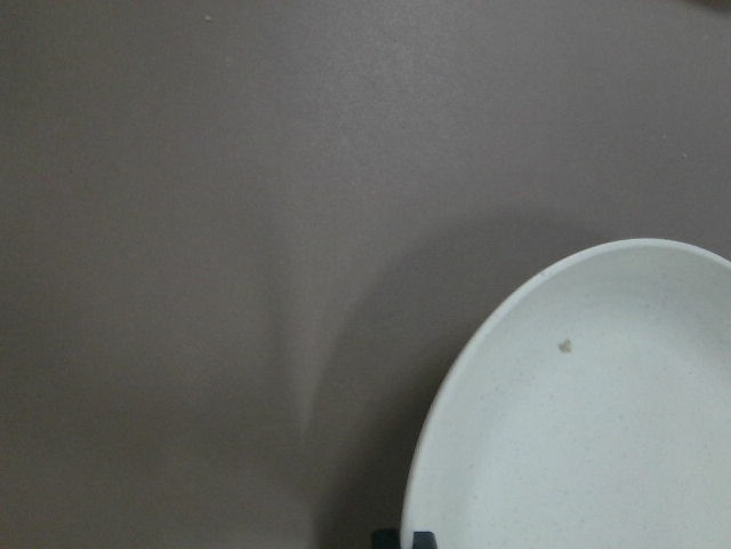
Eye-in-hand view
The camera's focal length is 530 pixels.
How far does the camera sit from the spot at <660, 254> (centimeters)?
20.2
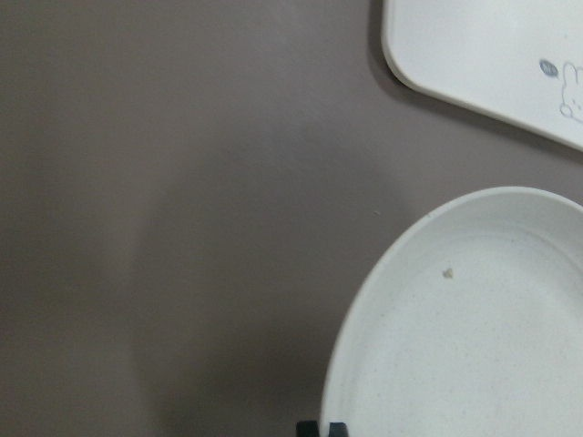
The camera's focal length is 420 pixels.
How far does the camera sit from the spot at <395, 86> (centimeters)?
25.0
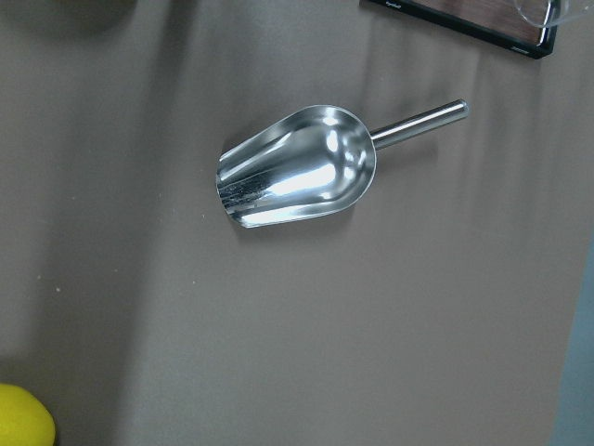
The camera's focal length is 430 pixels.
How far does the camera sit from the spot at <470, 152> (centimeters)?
45.2
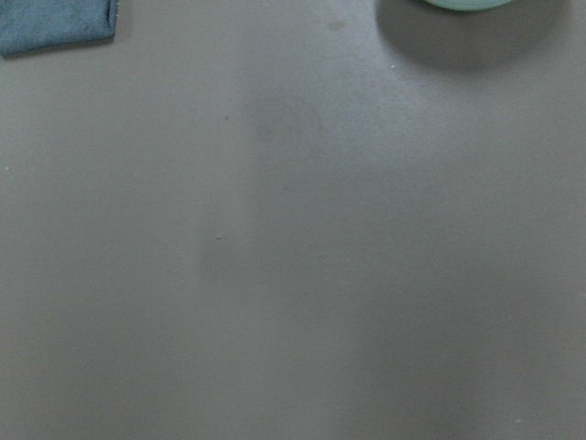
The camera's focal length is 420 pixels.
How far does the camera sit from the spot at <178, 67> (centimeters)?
35.3
